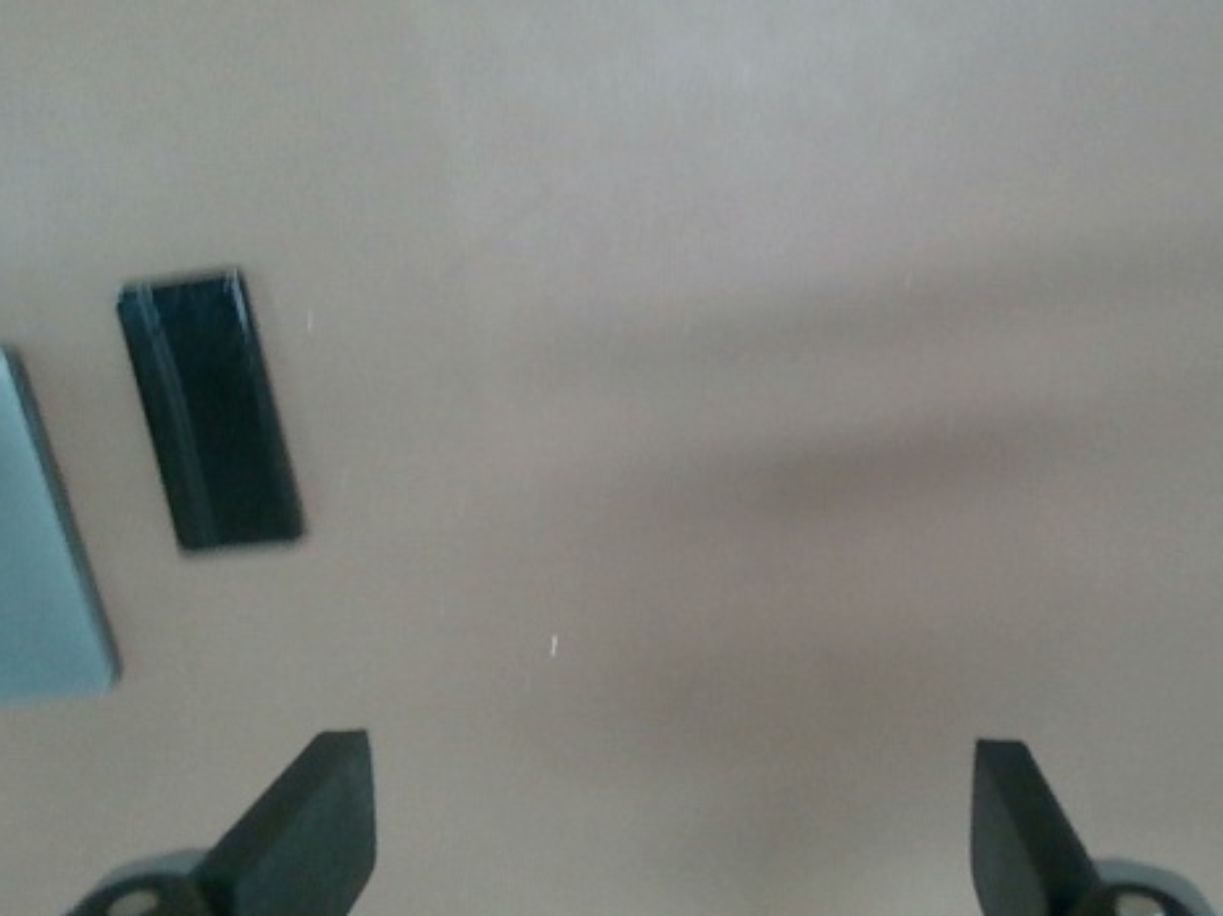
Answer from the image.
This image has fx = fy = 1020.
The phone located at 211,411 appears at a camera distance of 22.3 inches.
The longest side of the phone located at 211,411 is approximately 6.1 inches.
